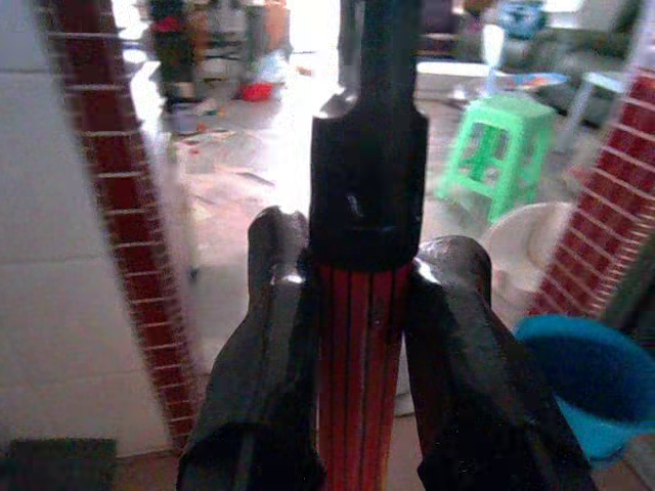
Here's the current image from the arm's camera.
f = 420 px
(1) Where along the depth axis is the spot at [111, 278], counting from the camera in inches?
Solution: Roughly 22.6 inches.
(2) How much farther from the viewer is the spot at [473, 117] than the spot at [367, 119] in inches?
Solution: Roughly 60.8 inches.
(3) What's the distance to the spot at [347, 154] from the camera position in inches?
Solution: Roughly 2.7 inches.
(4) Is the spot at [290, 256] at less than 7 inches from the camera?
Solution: Yep.
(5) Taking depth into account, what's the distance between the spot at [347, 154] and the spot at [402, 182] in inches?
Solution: Roughly 0.4 inches.
